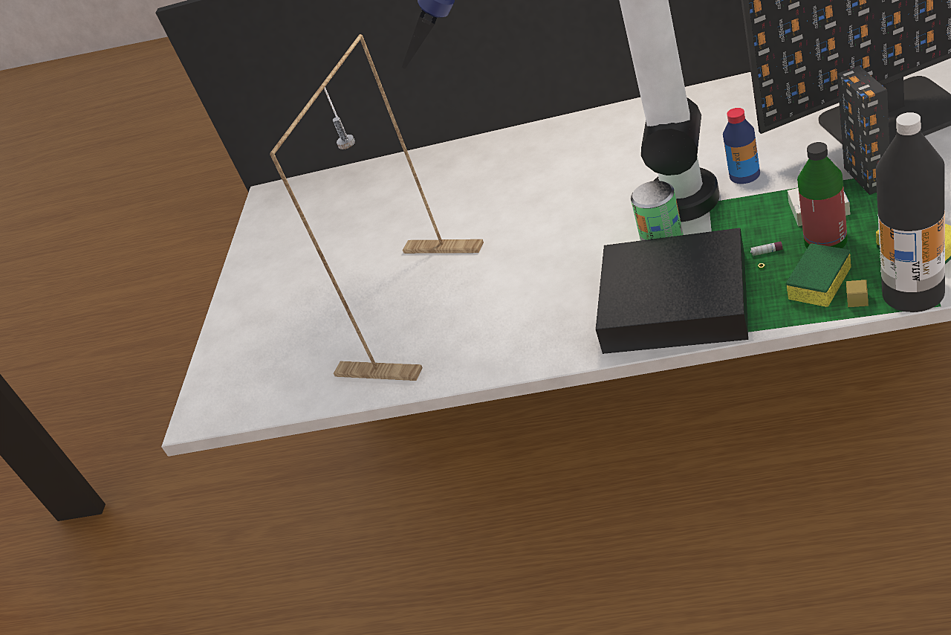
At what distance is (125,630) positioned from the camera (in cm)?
254.8

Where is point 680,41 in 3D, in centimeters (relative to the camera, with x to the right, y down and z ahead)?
(41.3, -55.6, 215.2)

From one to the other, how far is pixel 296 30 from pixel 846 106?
108.5 centimetres

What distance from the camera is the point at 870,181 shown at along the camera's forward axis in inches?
70.33

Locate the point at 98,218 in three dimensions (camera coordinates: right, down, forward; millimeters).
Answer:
(-1455, -383, 4121)

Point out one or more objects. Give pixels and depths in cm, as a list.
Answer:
- bottle [822,199]: 165.9 cm
- battery [766,248]: 176.1 cm

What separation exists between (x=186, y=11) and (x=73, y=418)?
1548 mm

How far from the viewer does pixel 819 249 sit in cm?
168.7

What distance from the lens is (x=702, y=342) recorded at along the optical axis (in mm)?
1655

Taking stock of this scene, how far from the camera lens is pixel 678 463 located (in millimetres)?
2447

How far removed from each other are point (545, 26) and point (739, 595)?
3.969ft

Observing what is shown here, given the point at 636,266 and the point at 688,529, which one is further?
the point at 688,529

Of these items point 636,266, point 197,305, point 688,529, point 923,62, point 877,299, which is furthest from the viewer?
point 197,305

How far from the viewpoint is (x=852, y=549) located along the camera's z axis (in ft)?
7.086

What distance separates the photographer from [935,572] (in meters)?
2.073

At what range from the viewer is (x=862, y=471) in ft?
7.511

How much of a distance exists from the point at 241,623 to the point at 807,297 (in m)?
1.523

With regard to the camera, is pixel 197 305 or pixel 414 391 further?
pixel 197 305
